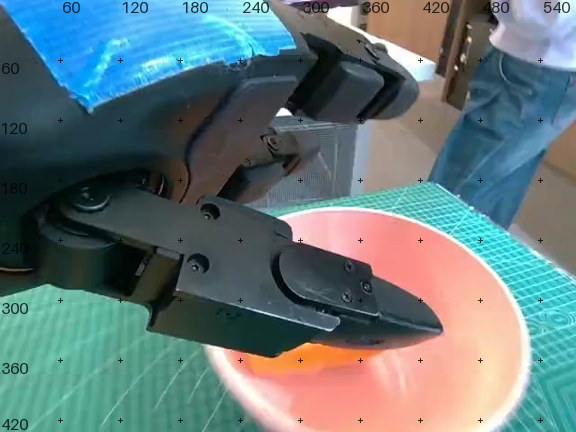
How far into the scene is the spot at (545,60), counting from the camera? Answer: 732 millimeters.
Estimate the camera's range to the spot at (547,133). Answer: 830 millimeters.
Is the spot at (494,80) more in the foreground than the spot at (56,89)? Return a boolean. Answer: False
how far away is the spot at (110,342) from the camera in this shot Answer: 304 millimeters.
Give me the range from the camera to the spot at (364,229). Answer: 306 millimeters.
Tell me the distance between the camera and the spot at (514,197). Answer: 1040 millimeters.
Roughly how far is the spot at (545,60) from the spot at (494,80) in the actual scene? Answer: 126 millimeters.
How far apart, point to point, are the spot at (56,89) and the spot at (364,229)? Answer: 276 millimeters.
